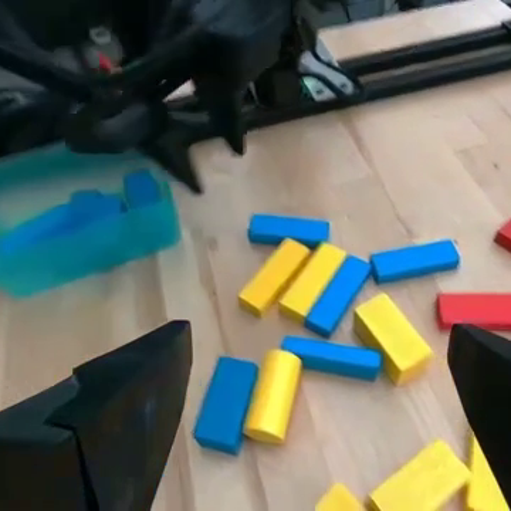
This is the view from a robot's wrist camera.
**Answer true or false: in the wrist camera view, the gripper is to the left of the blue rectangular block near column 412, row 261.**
true

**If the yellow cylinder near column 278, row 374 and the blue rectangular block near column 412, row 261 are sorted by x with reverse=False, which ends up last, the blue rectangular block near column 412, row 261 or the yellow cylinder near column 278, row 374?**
the blue rectangular block

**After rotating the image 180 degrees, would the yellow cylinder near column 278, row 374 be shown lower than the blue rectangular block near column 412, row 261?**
no

